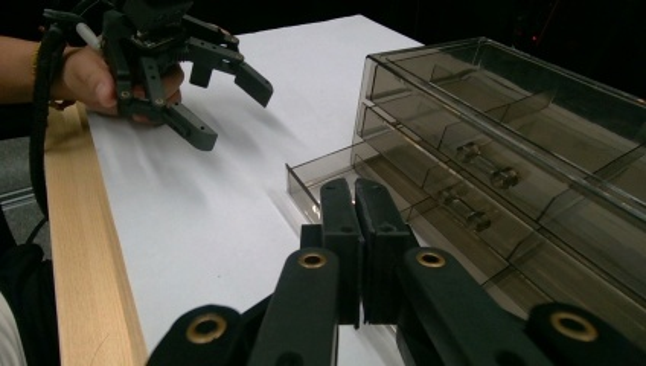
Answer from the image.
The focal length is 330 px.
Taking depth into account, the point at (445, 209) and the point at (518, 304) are 70 mm apart.
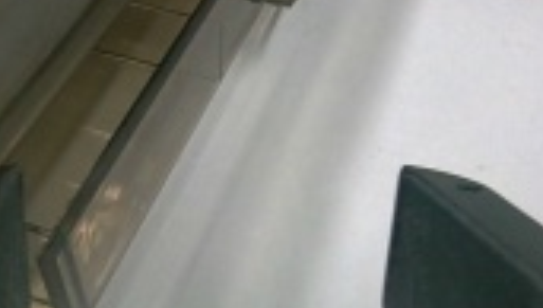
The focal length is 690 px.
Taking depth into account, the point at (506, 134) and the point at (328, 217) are 51 mm apart.
